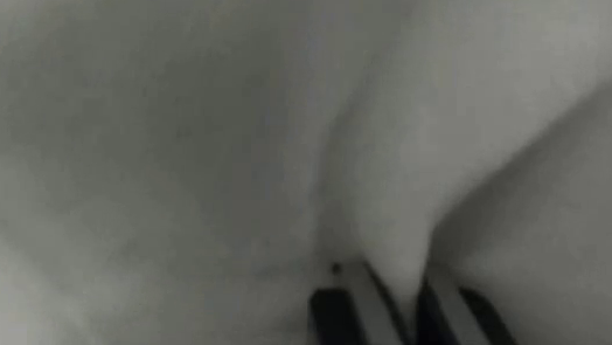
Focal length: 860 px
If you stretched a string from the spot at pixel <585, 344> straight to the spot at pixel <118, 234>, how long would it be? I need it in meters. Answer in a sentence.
It's about 0.092 m.
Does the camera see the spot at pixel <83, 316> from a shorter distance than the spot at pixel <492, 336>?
no
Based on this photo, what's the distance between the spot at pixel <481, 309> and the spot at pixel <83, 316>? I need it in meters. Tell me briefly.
Roughly 0.081 m.
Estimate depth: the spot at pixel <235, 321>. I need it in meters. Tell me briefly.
Estimated at 0.171 m.
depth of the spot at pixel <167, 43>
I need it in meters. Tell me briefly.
About 0.164 m.
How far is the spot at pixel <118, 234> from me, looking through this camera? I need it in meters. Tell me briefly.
Depth: 0.172 m.
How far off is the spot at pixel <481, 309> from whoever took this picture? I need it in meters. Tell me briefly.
Roughly 0.150 m from the viewpoint.
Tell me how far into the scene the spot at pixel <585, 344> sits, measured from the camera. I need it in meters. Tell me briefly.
0.159 m.
